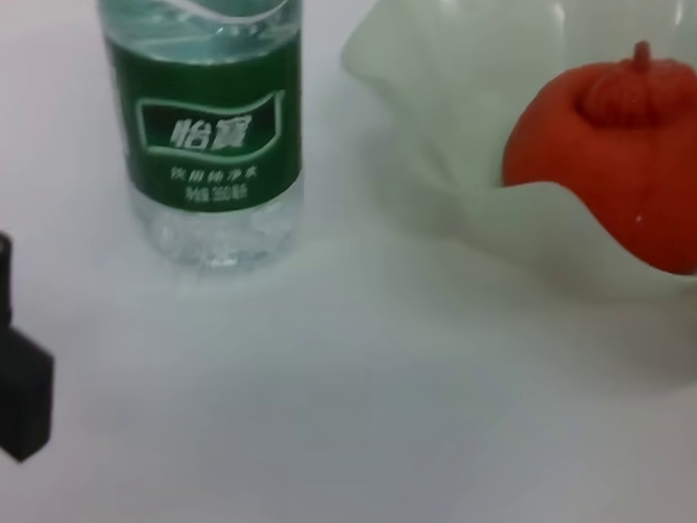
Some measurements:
Question: Check whether the distance from the camera to the bottle at pixel (213, 126) exceeds 50 centimeters.
Answer: No

Question: The plate at pixel (422, 72) vs the surface at (191, 433): how much deeper into the scene is the first in cm?
Answer: 9.9

Question: Estimate the true distance between the plate at pixel (422, 72) and the bottle at pixel (213, 126). Answer in cm.
Answer: 12.0

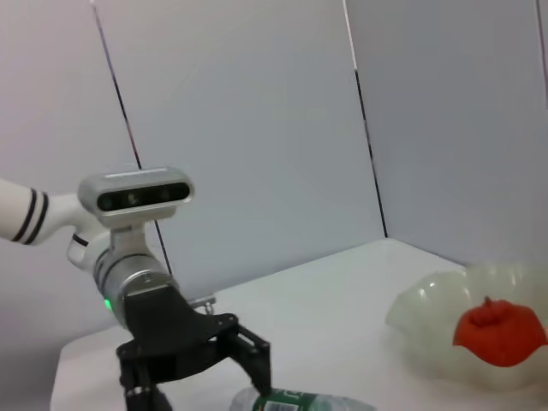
Question: Check whether the distance from the camera to the surface at (297, 366) exceeds 120 centimeters.
Answer: No

Question: The surface at (296, 61) vs the surface at (509, 104): how much deeper into the scene is the first in cm?
Answer: 27.1

Question: Estimate the true distance between the surface at (509, 104) and the surface at (208, 151). Answer in cm.
Answer: 47.0

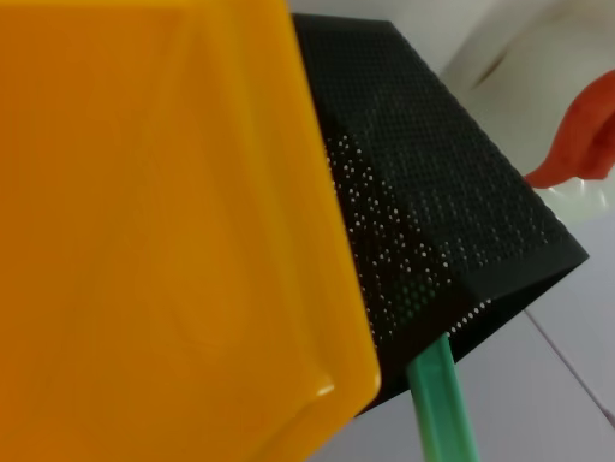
Question: Check whether the distance from the camera to the bin at pixel (117, 231) exceeds 20 centimeters.
Answer: No

Question: The surface at (507, 193) vs the surface at (268, 401): how much deeper into the scene is the first in cm?
Answer: 10.1

Question: Estimate the true distance between the bin at pixel (117, 231) and the surface at (268, 401). Answer in cm.
Answer: 5.0

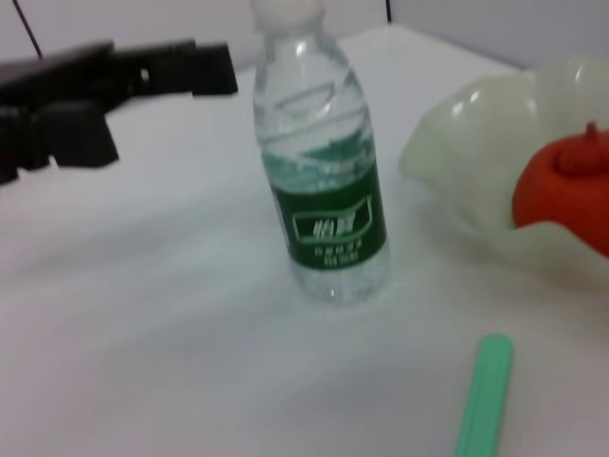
Question: Check whether the distance from the camera to the bottle at pixel (328, 182) exceeds 10 centimeters.
Answer: Yes

Question: The surface at (533, 202) vs the surface at (220, 442): how much deeper into the scene is the first in cm?
Answer: 4.5

Question: Estimate the true distance between the surface at (395, 51) and the bottle at pixel (328, 182). Answer in cm.
Answer: 40.4

